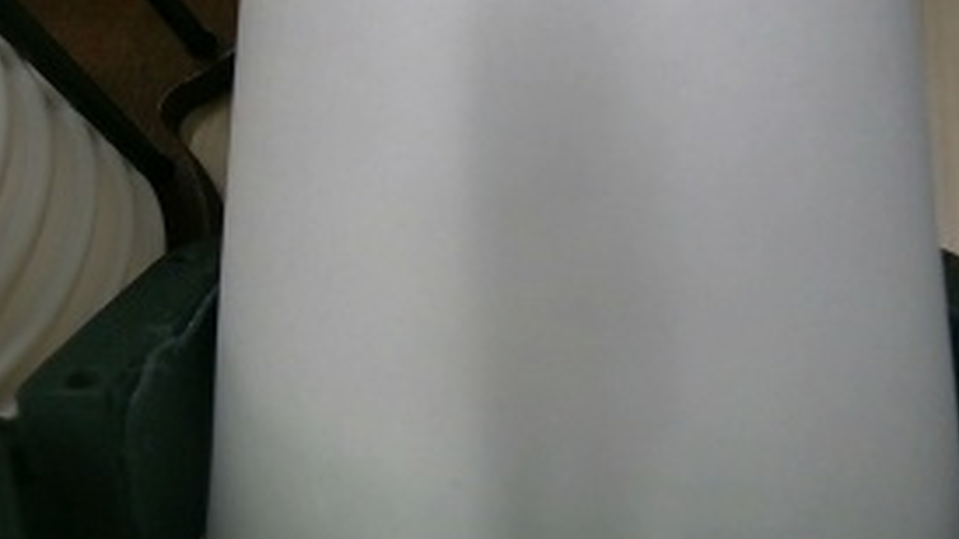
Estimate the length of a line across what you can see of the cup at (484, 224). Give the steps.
Actual size: about 6.4 cm
Edges: (225, 224), (932, 224)
Size in pixels = 932 - 225 = 707 px
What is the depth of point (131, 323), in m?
0.071
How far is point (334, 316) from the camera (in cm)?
6.1
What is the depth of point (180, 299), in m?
0.076
